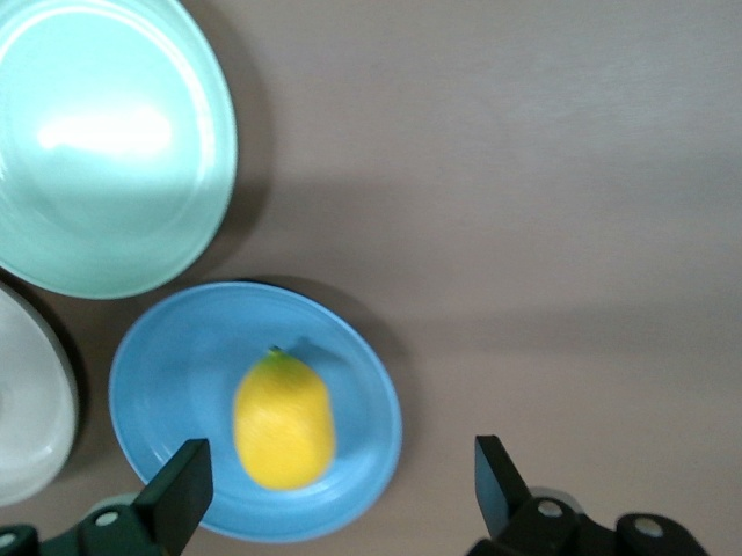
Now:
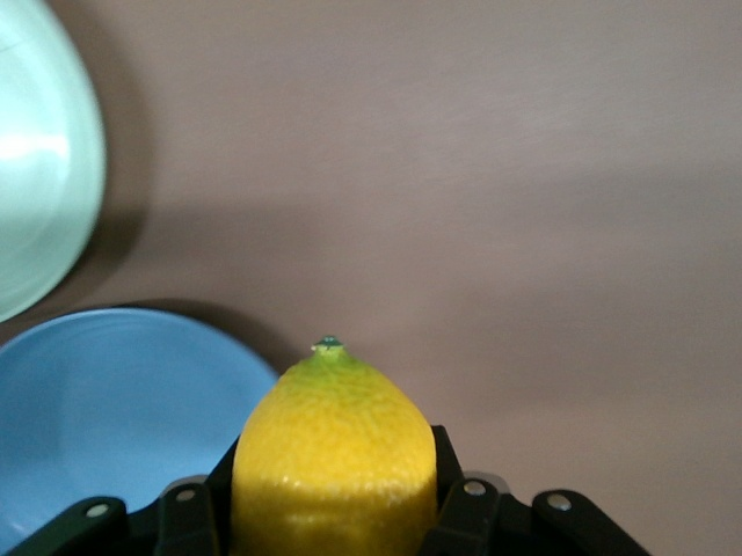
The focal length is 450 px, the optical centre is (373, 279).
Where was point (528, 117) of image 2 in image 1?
[631, 117]
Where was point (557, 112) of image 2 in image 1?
[663, 112]
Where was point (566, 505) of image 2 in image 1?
on the gripper
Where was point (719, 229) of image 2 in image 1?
out of view
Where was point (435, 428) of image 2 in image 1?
on the gripper
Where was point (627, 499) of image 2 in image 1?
[713, 504]
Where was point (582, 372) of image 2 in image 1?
[671, 371]
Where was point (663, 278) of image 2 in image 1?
out of view
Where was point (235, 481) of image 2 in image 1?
on the gripper
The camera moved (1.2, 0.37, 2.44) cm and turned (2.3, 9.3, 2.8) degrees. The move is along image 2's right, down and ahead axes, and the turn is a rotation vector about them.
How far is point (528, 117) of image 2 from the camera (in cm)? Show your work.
Match in image 1: (631, 117)
Lens distortion: small
Corrected for the turn = (631, 117) rotated by (-2.3, -9.3, -2.8) degrees = (532, 138)
Shift in y = 138 - 117 = 21 px
Pixels from centre = 138 - 279 = -141 px
Depth = (focal length * move down - pixels from centre * move ahead) / shift = (450 * 0.37 - (-141) * 2.44) / 21 = (166.5 - (-344.04)) / 21 = 510.54 / 21 = 24.3 cm
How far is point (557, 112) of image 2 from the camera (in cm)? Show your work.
Match in image 1: (663, 112)
Lens distortion: small
Corrected for the turn = (663, 112) rotated by (-2.3, -9.3, -2.8) degrees = (559, 134)
Shift in y = 134 - 112 = 22 px
Pixels from centre = 134 - 279 = -145 px
Depth = (focal length * move down - pixels from centre * move ahead) / shift = (450 * 0.37 - (-145) * 2.44) / 22 = (166.5 - (-353.8)) / 22 = 520.3 / 22 = 23.6 cm
